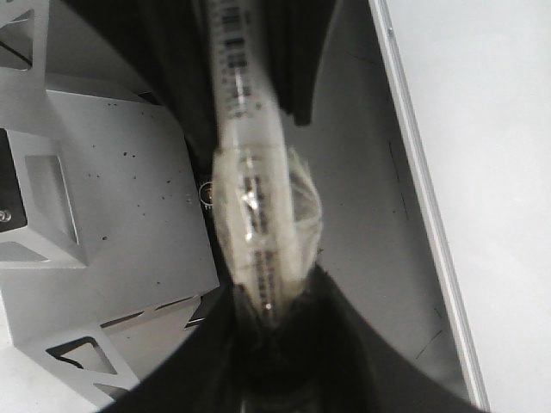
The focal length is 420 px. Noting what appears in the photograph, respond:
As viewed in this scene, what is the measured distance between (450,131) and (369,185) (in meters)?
0.72

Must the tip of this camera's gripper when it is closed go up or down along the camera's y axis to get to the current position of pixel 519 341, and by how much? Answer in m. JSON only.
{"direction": "down", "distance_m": 0.079}

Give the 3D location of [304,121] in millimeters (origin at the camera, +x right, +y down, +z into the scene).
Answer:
(8, -18, 103)

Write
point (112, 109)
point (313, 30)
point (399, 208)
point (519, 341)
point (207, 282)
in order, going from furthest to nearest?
point (399, 208)
point (207, 282)
point (112, 109)
point (519, 341)
point (313, 30)

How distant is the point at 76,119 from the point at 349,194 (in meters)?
0.68

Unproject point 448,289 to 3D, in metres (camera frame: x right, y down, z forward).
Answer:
(0.152, 0.080, 0.369)

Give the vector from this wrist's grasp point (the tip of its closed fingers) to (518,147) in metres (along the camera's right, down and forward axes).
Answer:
(0.171, -0.067, 0.186)

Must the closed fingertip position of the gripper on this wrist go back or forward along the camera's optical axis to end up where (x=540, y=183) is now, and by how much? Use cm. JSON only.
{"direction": "forward", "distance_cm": 17.8}

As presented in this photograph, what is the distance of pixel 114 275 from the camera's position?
0.56m

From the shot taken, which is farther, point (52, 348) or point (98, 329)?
point (98, 329)

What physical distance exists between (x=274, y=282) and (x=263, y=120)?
3.6 centimetres

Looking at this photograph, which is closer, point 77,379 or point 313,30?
point 313,30

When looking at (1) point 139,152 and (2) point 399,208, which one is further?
(2) point 399,208

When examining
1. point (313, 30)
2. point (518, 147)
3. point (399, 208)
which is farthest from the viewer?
point (399, 208)

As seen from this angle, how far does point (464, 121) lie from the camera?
1.095 feet

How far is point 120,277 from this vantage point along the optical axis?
1.867 ft

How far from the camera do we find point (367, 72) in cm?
106.5

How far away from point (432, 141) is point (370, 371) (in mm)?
325

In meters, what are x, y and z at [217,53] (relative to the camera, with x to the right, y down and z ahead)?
(-0.012, -0.030, 0.089)

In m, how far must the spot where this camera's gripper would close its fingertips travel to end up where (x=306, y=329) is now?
0.03

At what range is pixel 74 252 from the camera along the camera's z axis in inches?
17.71

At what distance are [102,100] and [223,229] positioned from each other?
59.9 centimetres

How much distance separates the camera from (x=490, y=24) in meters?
0.30

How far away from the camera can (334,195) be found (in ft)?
3.48

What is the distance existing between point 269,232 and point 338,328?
2.5 cm

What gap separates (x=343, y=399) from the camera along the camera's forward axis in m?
0.06

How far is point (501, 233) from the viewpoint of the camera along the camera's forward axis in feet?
1.07
